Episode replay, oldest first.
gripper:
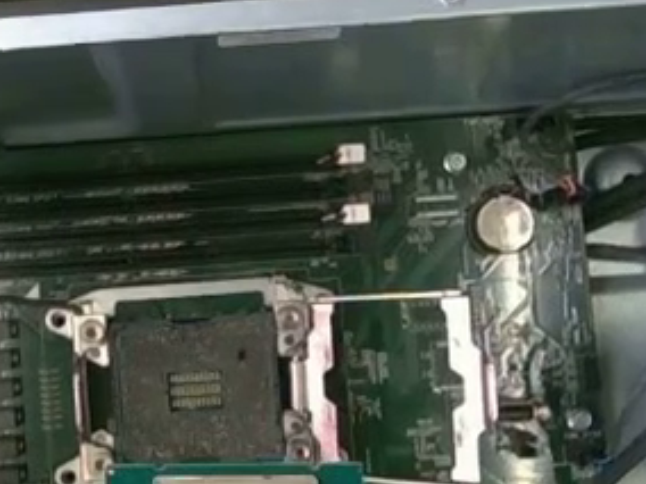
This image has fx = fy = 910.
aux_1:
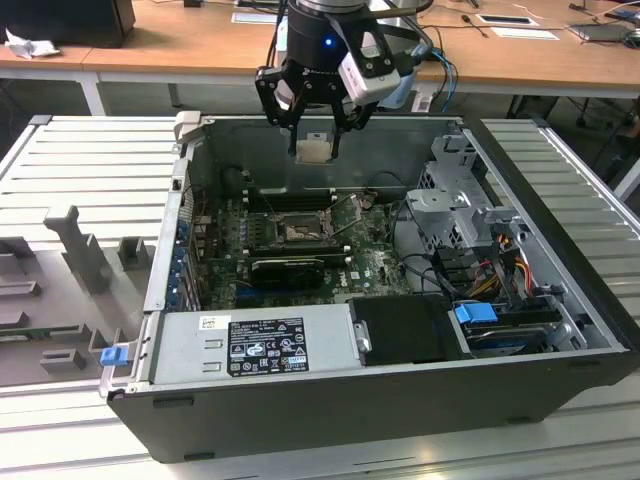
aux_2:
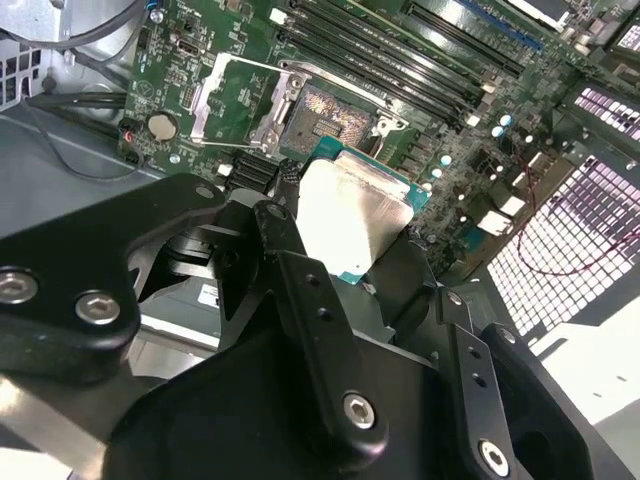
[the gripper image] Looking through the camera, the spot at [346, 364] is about 32.6 cm away.
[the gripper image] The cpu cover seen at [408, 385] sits 32.9 cm from the camera.
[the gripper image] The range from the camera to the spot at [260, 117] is 31.2 cm.
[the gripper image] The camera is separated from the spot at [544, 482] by 33.3 cm.
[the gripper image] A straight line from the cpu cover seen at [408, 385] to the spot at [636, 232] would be 10.8 cm long.
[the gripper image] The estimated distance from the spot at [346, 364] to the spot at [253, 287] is 4.3 cm.
